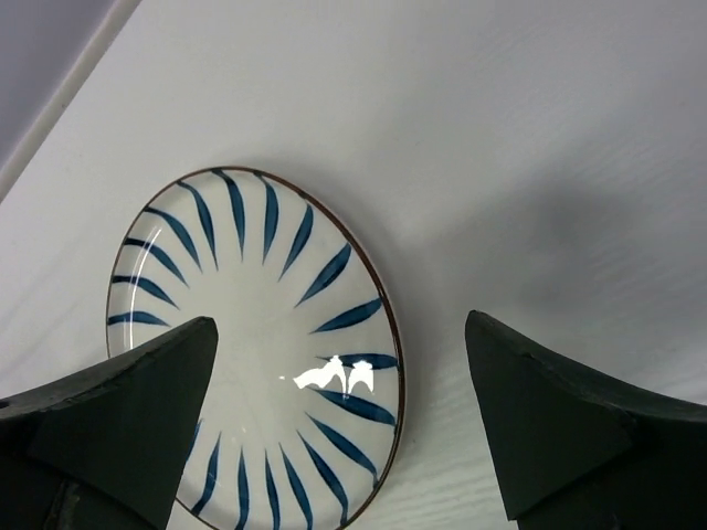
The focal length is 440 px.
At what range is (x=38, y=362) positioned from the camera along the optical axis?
1.123ft

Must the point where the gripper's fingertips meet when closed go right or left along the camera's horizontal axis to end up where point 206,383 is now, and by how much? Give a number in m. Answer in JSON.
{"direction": "left", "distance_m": 0.042}

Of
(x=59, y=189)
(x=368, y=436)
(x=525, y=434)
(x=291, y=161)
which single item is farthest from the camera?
(x=59, y=189)

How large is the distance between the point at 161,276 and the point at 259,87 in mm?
117

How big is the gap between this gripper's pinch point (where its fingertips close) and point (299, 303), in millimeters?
59

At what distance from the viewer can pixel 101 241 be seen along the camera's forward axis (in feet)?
0.955

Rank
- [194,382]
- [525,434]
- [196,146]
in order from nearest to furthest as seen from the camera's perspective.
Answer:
[525,434], [194,382], [196,146]

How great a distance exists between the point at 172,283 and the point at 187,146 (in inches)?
3.06

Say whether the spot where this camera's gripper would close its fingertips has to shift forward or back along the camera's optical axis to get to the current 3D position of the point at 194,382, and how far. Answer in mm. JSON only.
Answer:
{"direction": "back", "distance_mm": 20}

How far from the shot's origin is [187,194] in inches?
8.95

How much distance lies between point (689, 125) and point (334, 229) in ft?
0.438

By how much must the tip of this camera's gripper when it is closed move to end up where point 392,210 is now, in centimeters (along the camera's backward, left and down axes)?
(-4.2, -2.1, -4.4)

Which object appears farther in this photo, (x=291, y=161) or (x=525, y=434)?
(x=291, y=161)

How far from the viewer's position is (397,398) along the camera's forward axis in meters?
0.185

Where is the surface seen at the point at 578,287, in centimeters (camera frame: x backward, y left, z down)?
(-16.0, -8.2, 0.7)

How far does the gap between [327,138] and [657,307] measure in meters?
0.149

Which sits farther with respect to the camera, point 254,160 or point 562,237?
point 254,160

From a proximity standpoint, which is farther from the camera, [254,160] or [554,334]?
[254,160]

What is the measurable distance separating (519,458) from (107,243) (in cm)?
28.2

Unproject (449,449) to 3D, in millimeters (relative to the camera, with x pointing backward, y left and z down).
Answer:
(-188, -41, 79)

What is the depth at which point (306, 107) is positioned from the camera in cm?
20.7

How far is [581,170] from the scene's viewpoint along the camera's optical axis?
15.6 cm

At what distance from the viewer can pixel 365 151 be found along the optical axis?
0.639 ft

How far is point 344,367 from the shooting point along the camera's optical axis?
0.640ft

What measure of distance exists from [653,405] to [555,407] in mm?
17

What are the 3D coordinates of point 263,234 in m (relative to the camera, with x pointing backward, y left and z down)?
(-0.210, 0.044, -0.016)

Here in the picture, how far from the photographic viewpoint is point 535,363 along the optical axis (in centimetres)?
9.7
